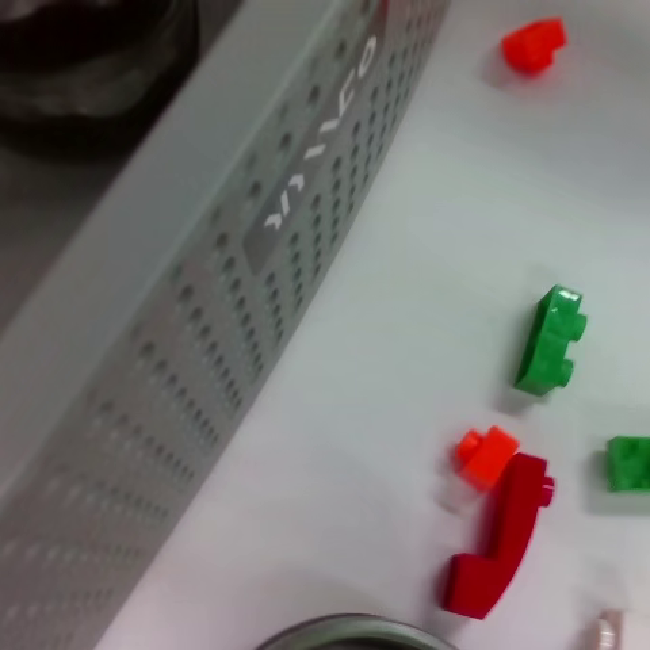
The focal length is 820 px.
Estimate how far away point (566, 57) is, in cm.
30.0
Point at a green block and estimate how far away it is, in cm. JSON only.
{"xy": [550, 340], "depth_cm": 24.9}
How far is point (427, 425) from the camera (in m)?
0.251
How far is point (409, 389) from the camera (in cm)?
25.4
